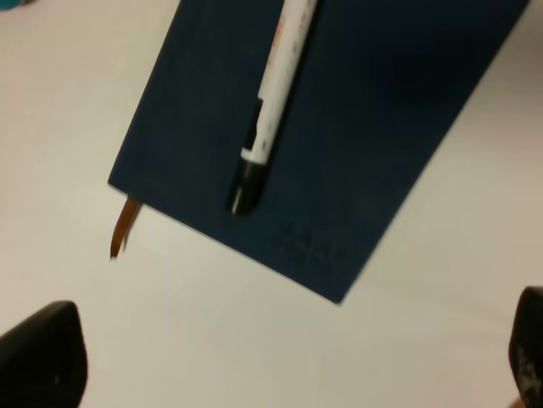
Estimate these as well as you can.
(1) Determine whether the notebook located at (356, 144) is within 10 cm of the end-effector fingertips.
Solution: No
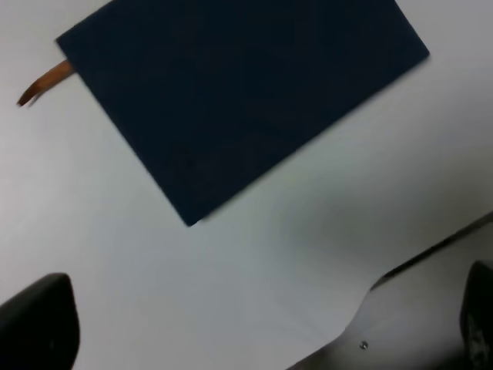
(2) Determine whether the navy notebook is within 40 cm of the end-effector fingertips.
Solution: Yes
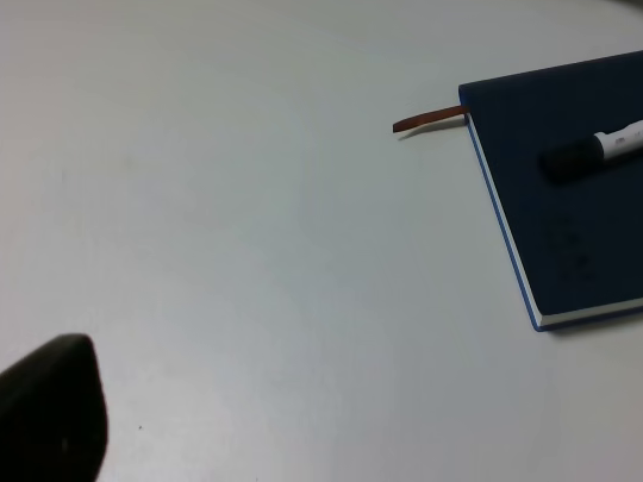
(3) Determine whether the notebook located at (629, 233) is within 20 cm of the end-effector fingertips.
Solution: No
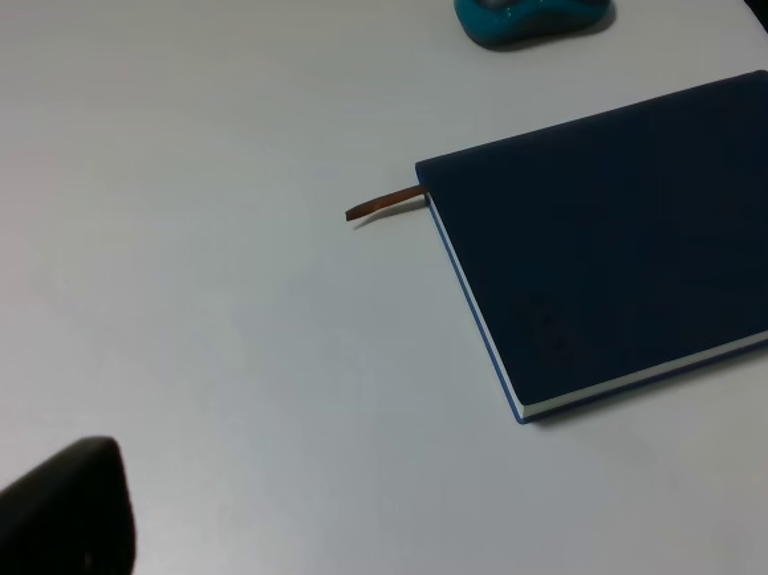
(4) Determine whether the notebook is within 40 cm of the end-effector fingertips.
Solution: Yes
